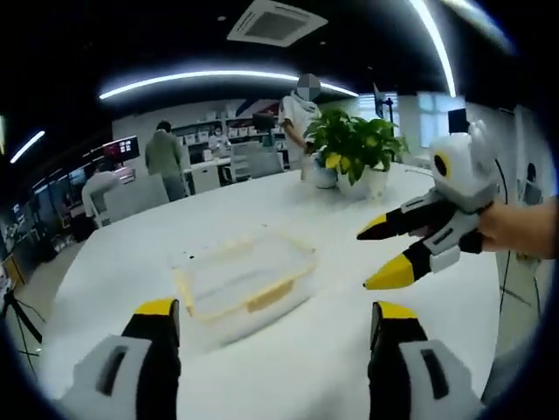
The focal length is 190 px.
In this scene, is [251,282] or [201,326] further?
[251,282]

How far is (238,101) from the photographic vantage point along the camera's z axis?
207.42 inches

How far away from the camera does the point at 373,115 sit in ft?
14.367

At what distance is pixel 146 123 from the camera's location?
12.349ft

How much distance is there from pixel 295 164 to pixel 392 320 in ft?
5.240

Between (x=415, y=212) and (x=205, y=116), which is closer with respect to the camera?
(x=415, y=212)

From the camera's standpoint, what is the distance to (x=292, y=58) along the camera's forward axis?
284.7 centimetres

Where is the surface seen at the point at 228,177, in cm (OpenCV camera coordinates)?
(-80.9, -65.2, 293.9)

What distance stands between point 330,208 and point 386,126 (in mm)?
347

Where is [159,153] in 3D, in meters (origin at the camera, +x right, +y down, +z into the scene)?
(-1.486, -0.794, 1.885)

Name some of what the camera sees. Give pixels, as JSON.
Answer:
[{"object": "clear container", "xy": [245, 281]}]

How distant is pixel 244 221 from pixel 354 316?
407 millimetres

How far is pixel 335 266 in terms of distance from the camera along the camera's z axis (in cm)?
32.1

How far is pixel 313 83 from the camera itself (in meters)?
1.305

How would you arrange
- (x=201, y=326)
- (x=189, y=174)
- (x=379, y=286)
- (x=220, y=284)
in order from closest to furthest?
(x=379, y=286), (x=201, y=326), (x=220, y=284), (x=189, y=174)

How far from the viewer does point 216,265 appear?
1.165 ft

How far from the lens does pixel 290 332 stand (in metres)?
0.209

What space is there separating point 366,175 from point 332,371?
22.74 inches
